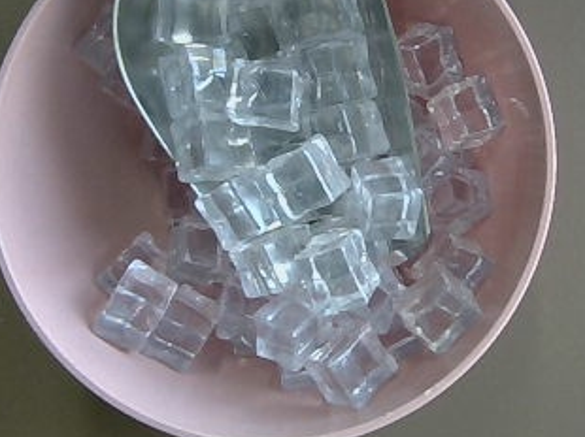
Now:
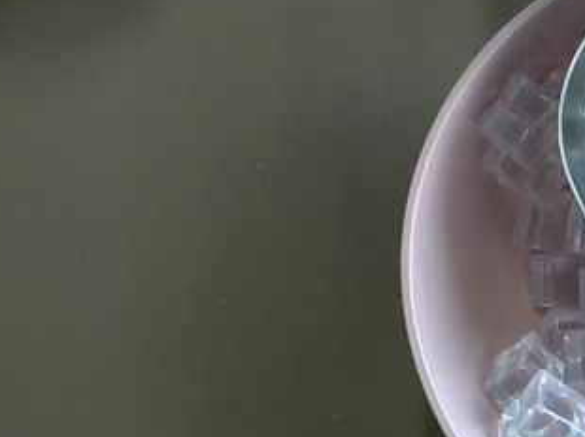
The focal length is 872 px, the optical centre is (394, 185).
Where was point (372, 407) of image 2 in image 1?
hidden
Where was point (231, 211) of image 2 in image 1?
out of view
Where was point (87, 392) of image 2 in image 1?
out of view
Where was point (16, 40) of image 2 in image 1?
out of view
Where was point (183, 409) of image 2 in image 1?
out of view
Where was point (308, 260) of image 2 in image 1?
out of view
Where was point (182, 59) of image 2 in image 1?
out of view
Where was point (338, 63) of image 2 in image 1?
out of view
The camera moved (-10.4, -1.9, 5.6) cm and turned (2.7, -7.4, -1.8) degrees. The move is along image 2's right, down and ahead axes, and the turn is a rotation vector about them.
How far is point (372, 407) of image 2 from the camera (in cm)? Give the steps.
Match in image 1: hidden, so can't triangulate
Depth by eye ≈ 35.6 cm
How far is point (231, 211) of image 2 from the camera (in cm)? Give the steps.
Match in image 1: out of view, so can't triangulate
Depth by eye ≈ 37.4 cm
